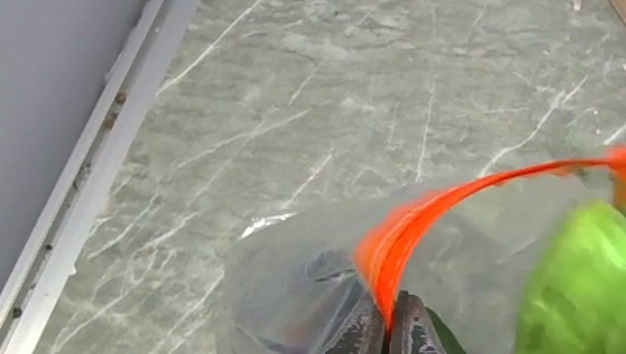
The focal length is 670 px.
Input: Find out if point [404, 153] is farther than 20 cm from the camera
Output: Yes.
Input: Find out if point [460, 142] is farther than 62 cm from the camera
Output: No.
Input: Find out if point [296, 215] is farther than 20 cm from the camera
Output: Yes.
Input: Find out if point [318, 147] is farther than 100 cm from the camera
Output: No.
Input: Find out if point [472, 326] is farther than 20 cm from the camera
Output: Yes.
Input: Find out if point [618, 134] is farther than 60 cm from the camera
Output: No.
